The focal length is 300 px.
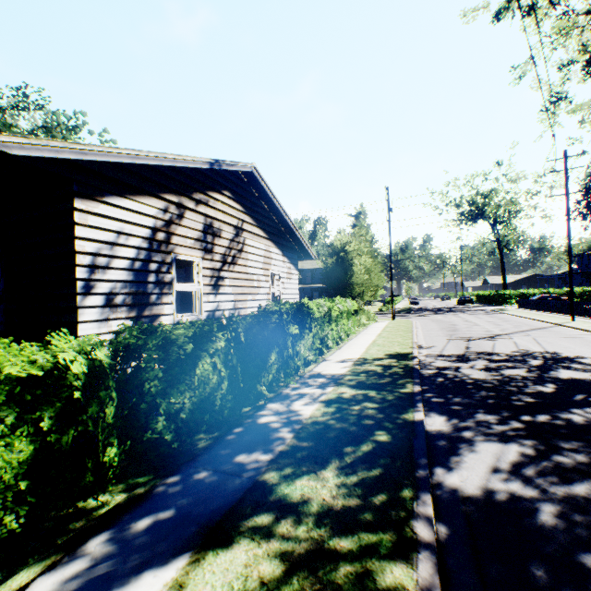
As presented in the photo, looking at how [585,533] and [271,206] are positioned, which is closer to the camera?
[585,533]

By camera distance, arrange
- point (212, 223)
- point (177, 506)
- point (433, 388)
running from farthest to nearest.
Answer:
point (212, 223), point (433, 388), point (177, 506)

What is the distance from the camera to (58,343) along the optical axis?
371 cm

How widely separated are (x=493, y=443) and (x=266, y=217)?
31.4 ft

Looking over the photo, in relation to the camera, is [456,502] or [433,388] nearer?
[456,502]

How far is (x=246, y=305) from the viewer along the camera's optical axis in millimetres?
9742

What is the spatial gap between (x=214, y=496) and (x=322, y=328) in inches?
325

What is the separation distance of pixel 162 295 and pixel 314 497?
4962 mm

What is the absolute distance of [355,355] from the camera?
456 inches

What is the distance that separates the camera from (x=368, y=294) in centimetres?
1861

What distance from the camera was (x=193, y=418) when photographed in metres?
4.96

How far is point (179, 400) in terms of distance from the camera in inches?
185

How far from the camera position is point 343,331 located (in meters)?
14.6

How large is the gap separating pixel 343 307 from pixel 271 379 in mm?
7907

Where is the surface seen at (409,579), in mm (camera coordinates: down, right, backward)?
(2335, 938, -2430)

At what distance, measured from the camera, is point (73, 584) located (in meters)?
2.51

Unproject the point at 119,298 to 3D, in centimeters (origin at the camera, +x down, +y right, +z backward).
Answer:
(6, -330, -554)

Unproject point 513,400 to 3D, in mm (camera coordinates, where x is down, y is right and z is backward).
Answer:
(2328, 4850, -6562)

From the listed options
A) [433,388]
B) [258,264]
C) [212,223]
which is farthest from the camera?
[258,264]

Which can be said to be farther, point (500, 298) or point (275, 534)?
point (500, 298)

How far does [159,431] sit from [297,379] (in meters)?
4.68

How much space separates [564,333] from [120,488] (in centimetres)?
2052

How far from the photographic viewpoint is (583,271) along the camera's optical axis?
172 ft
